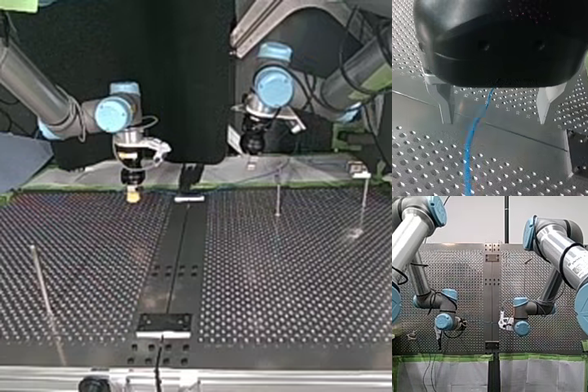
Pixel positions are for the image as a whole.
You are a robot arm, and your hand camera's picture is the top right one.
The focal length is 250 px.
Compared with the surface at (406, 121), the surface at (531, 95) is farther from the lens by 15.3 cm.
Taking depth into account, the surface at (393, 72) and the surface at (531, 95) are 26.8 cm apart.
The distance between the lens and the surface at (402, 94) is 39.6 cm.
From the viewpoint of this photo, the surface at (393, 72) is 43.3 cm away.
